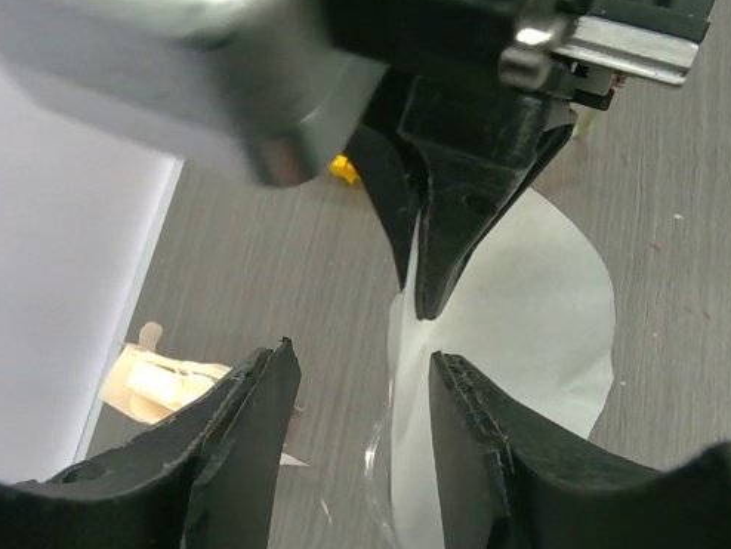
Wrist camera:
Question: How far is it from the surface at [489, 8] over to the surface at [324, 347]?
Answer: 22.6 inches

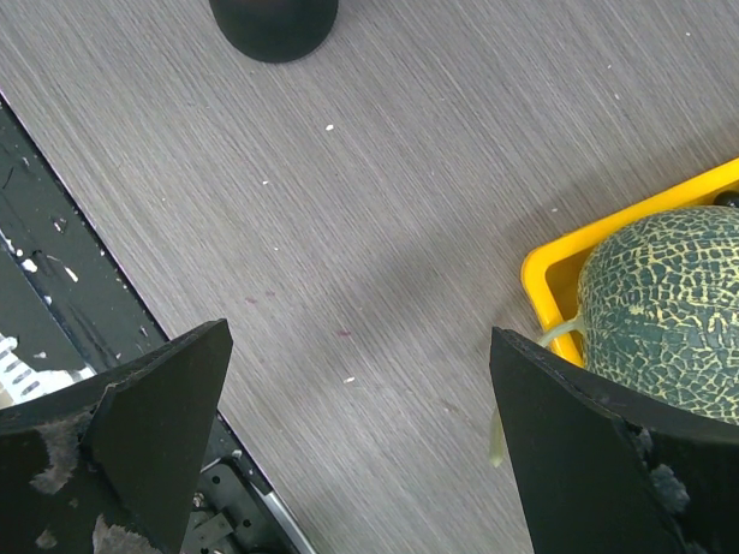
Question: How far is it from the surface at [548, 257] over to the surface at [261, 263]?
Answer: 7.8 inches

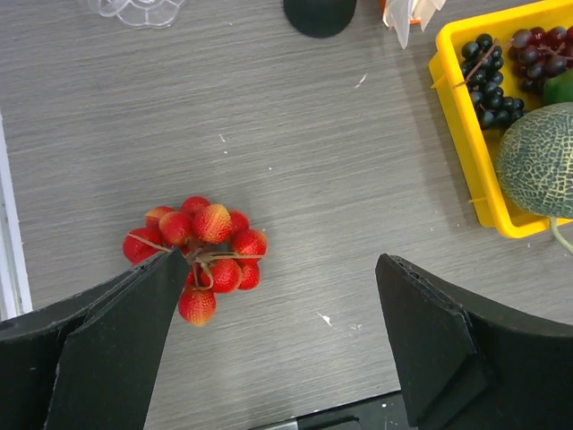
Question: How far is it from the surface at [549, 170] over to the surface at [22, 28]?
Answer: 22.9 inches

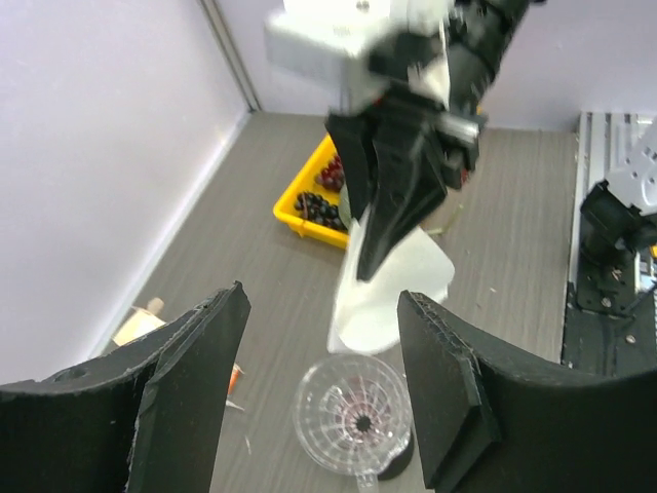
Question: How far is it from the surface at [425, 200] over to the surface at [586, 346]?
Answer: 16.9 inches

